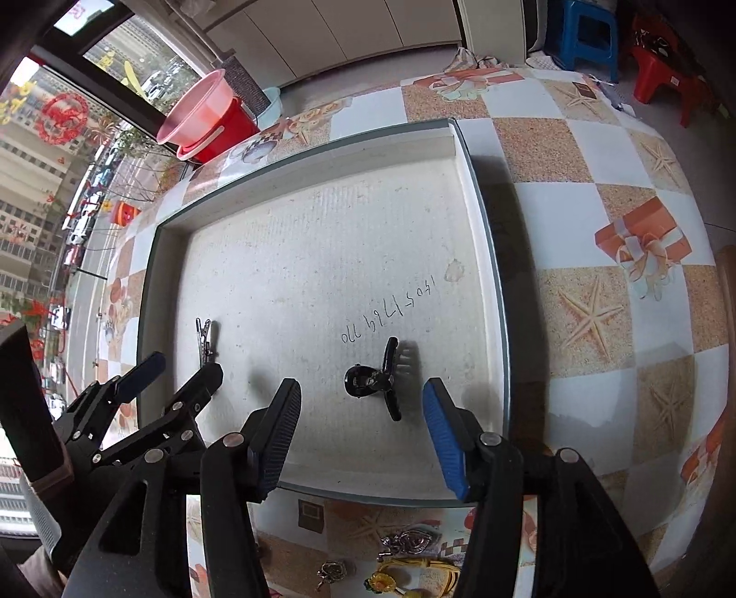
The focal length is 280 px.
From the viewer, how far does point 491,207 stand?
0.507 feet

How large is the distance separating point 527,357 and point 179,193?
39.4cm

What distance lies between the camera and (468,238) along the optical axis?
154mm

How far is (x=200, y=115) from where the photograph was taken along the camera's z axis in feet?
2.278

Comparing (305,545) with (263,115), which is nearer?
(305,545)

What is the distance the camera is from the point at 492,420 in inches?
5.12

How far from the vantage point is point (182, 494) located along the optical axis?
0.205 feet

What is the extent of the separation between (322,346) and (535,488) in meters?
0.138

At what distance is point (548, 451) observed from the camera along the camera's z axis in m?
0.117

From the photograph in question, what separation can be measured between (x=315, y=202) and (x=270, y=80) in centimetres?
152.5

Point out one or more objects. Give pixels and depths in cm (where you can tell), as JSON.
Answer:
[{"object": "silver pendant", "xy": [411, 541], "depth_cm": 12.9}, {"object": "silver clip", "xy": [204, 338], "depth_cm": 20.1}, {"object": "checked starfish-print cloth", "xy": [588, 313], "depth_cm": 12.3}, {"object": "small charm", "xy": [331, 572]}]

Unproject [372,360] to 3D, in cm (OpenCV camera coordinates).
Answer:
(0.7, 2.6, 15.9)

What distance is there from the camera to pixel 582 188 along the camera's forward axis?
133mm

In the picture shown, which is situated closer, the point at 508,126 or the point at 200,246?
the point at 508,126

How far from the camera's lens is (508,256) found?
146 mm

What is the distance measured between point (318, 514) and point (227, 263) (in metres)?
0.207

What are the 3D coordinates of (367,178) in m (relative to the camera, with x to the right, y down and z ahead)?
(0.005, -0.097, 0.186)

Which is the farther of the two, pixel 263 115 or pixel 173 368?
pixel 263 115
